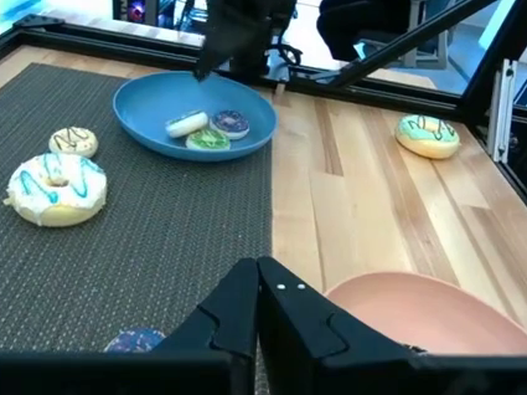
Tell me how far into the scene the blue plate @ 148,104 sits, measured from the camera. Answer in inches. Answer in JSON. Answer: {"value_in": 20.9}
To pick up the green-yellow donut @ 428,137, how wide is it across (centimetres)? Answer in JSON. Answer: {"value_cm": 8.9}
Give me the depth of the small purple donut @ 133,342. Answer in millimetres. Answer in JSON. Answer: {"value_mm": 262}
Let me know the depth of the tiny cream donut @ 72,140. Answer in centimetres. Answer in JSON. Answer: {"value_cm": 42.3}
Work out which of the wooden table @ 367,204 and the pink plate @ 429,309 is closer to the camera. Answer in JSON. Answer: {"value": "pink plate"}
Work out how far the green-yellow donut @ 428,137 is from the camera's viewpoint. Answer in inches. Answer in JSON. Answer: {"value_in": 21.8}
